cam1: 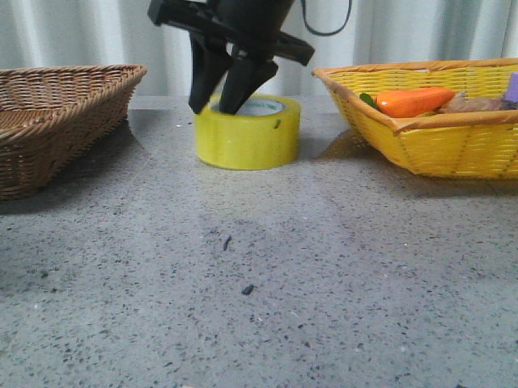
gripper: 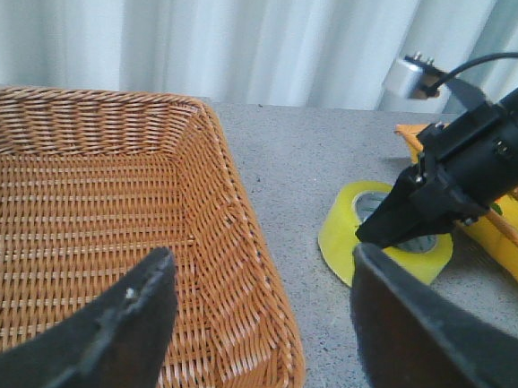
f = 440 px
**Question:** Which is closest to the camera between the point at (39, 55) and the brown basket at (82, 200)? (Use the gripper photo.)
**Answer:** brown basket at (82, 200)

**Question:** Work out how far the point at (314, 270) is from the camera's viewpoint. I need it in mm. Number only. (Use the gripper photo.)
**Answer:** 398

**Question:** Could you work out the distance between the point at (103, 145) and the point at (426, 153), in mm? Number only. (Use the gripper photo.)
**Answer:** 306

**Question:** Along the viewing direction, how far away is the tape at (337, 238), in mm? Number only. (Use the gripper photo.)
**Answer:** 388

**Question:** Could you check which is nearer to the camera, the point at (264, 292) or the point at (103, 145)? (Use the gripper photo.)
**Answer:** point at (264, 292)

